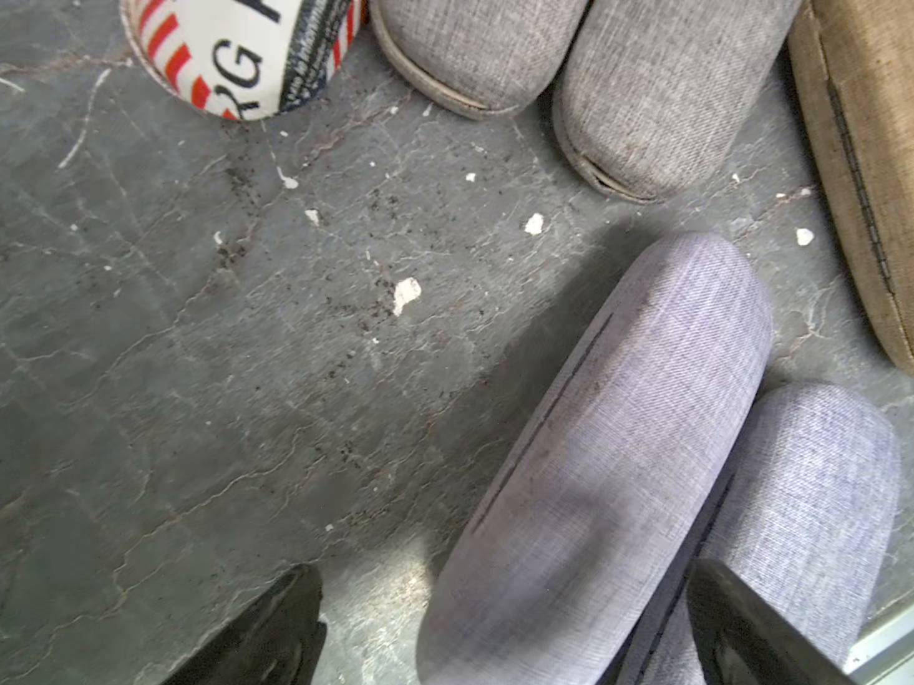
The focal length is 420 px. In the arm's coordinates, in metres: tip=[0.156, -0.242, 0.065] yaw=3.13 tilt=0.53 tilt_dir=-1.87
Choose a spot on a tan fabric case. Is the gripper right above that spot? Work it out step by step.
Tan fabric case: pixel (910, 89)
Going straight down, the gripper lands at: (499, 568)
Offset right in the picture ~ 0.136 m
Offset up in the picture ~ 0.135 m
Picture right, in the arm's axes = (cos(yaw), sin(yaw)) = (cos(3.13), sin(3.13)) = (-1.000, 0.012)
Picture up, in the arm's axes = (-sin(yaw), cos(yaw)) = (-0.012, -1.000)
Move = offset right * picture right + offset up * picture up = 0.136 * (-1.000, 0.012) + 0.135 * (-0.012, -1.000) = (-0.138, -0.133) m
Target = tip + move = (0.156, -0.242) + (-0.138, -0.133) = (0.018, -0.375) m
Distance to move = sqrt((-0.138)**2 + (-0.133)**2) = 0.192 m
Lined up (within 0.02 m)? 0.192 >= 0.02, so no
